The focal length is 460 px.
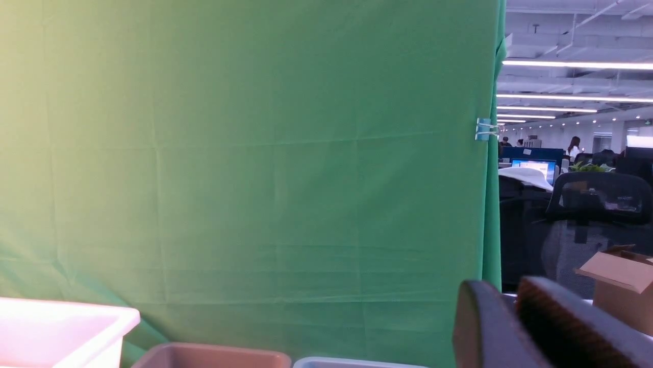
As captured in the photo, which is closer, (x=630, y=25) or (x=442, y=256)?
(x=442, y=256)

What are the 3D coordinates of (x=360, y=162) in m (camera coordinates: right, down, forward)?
(0.037, -0.046, 0.697)

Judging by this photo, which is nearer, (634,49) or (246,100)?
(246,100)

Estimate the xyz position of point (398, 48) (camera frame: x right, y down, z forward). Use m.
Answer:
(0.089, -0.206, 0.664)

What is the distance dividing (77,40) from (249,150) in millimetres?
316

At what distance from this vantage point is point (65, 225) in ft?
2.543

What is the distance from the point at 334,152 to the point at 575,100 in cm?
562.4

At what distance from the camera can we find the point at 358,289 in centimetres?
73.2

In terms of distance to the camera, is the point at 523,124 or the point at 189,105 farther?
the point at 523,124

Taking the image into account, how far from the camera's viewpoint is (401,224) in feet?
2.317

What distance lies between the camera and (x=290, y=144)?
70.6 centimetres

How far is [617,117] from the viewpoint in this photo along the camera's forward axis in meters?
5.352

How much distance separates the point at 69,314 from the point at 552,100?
5760mm

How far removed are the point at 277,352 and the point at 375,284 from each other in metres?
0.197

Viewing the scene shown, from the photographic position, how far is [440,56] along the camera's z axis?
25.93 inches

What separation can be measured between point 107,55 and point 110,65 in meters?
0.014

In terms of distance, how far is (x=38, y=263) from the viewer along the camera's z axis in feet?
2.603

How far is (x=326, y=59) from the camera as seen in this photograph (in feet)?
2.225

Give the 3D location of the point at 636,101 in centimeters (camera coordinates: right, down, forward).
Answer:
(347.6, -104.7, 538.0)

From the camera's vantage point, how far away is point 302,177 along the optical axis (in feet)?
2.337

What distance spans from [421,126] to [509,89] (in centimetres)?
547.9
